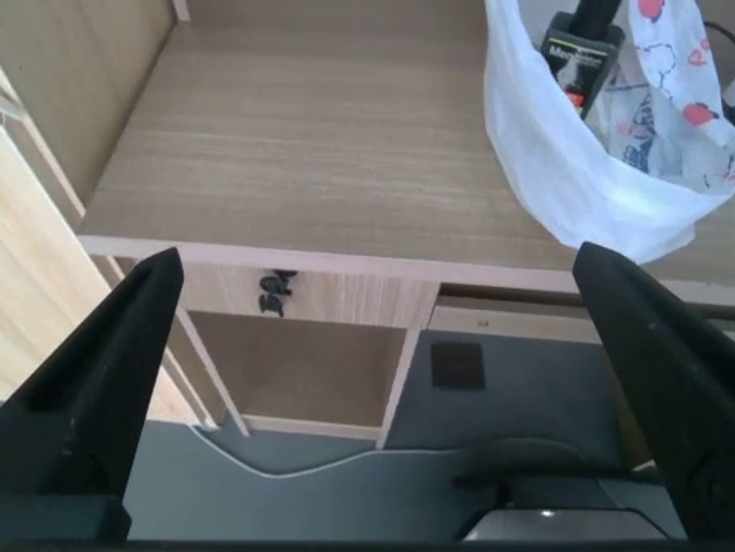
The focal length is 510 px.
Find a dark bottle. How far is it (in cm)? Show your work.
Pixel: (582, 39)
Edge pixels: (546, 31), (613, 65)
Apparent span = √((613 - 546)² + (65 - 31)²) = 75 px
Real span ≈ 6.1 cm
Depth = focal length × real span / apparent span = 510 × 6.1 / 75 = 41.5 cm
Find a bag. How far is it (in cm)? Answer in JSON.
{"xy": [616, 189], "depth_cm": 33.7}
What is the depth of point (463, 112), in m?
0.508
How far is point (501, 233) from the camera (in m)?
0.423
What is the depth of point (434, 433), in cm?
104.0
